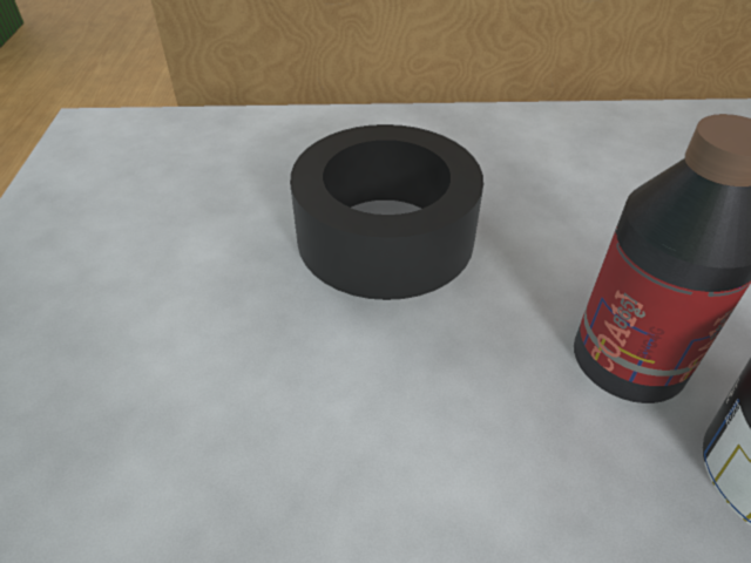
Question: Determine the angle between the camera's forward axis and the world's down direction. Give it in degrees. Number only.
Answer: 45

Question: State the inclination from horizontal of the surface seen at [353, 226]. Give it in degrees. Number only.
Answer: 1

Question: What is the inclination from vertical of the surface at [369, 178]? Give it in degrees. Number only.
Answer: 0

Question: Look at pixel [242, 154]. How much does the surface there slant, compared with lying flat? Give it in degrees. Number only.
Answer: 0

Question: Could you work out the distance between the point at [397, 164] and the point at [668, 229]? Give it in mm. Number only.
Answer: 195

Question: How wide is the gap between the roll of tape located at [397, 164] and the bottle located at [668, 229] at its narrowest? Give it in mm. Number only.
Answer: 76

